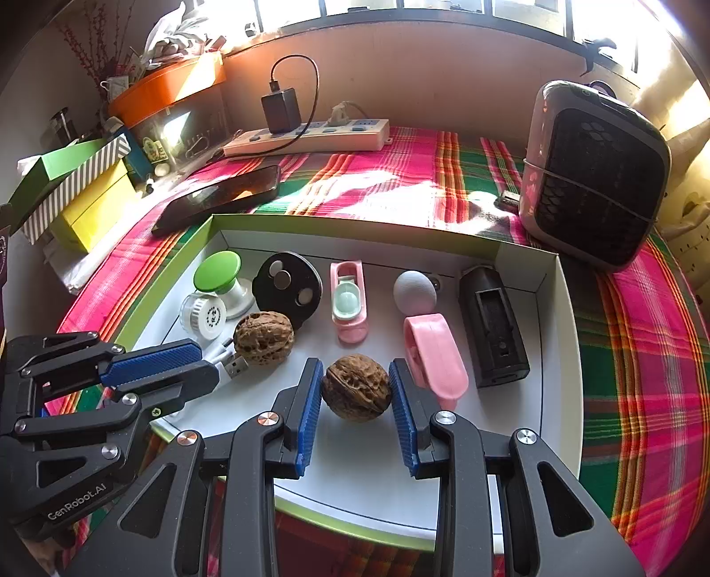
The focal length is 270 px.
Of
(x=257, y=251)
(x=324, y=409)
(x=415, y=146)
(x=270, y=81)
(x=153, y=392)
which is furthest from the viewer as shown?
(x=270, y=81)

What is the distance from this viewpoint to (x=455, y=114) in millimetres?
351

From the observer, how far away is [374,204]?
8.82 inches

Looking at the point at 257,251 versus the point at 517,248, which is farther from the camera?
the point at 257,251

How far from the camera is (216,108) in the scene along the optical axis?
1.379 ft

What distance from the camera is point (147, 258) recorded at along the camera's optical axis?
22.9cm

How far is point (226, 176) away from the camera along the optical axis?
1.062ft

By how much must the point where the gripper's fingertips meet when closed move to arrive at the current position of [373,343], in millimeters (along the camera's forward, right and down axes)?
(14, 10, -12)

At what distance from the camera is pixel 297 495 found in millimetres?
97

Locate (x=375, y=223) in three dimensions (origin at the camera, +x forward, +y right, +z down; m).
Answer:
(0.152, 0.013, -0.043)

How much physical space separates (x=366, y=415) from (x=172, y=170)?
561mm

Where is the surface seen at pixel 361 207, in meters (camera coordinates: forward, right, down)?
(0.223, 0.007, -0.076)

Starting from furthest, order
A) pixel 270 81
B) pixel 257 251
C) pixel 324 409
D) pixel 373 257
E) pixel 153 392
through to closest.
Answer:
pixel 270 81, pixel 257 251, pixel 373 257, pixel 324 409, pixel 153 392

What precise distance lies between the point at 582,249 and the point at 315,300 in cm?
19.6

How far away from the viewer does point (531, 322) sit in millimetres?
136

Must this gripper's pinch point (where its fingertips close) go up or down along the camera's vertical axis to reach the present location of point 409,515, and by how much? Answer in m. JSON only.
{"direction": "down", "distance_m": 0.056}

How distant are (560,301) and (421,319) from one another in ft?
0.252

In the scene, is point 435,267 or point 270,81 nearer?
point 435,267

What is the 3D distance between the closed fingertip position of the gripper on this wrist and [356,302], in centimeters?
3.5

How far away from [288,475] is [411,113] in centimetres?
49.2

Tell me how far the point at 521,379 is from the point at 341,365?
9.3 cm

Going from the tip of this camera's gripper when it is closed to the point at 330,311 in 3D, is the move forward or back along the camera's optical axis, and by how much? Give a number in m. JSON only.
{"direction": "forward", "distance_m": 0.030}

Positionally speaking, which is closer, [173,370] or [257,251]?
[173,370]

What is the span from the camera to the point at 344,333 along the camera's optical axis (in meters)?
0.143

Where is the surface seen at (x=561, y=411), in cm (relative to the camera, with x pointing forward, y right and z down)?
(8.8, 9.3, 5.1)

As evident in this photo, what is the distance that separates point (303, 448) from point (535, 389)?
11.7 cm

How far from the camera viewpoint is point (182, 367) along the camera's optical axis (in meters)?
0.105
